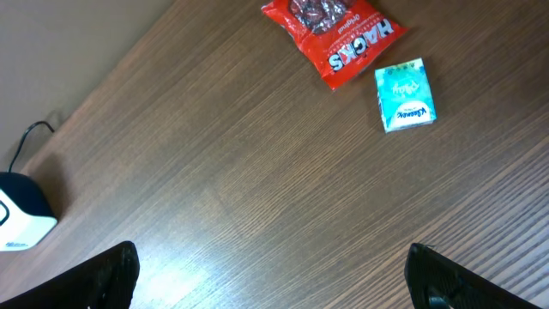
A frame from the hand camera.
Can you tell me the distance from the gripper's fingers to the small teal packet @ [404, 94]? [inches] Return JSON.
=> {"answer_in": 11.3}
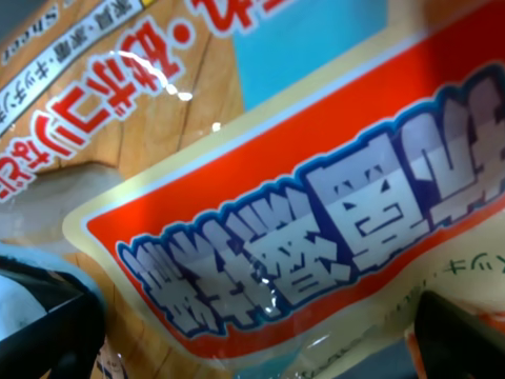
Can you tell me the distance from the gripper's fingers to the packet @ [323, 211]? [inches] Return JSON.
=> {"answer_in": 1.7}
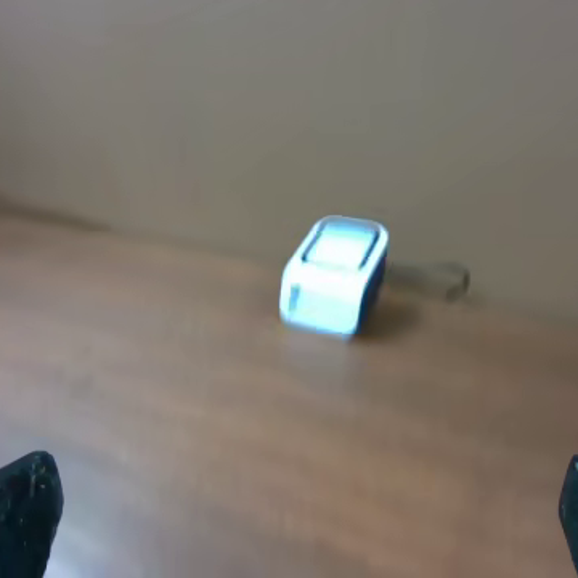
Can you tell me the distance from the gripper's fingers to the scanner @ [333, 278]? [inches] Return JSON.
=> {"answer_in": 17.3}
